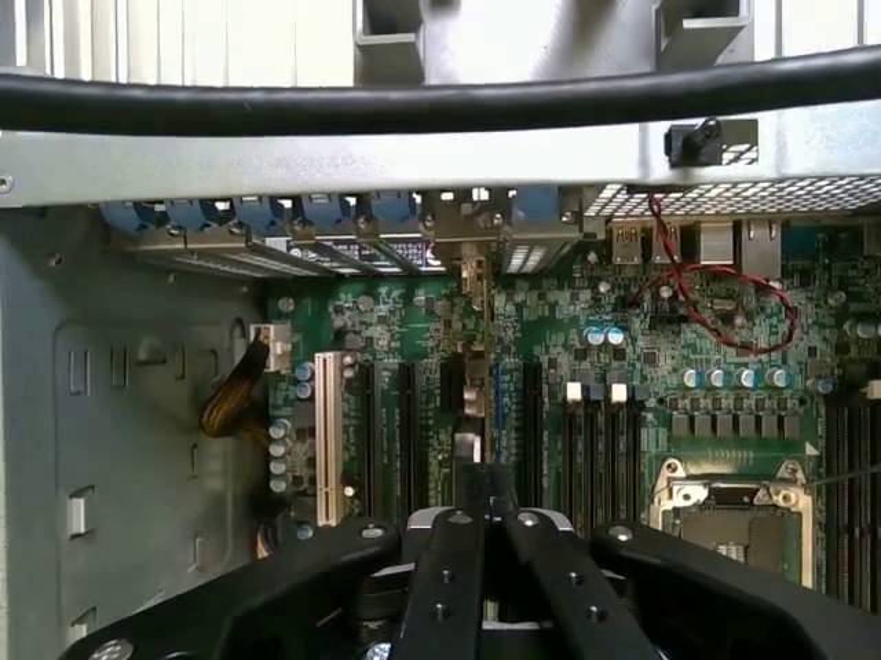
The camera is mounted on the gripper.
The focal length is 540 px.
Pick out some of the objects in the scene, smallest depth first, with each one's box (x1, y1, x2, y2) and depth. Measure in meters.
- black yellow cable bundle: [200, 336, 270, 444]; 0.216 m
- green motherboard: [268, 249, 881, 601]; 0.261 m

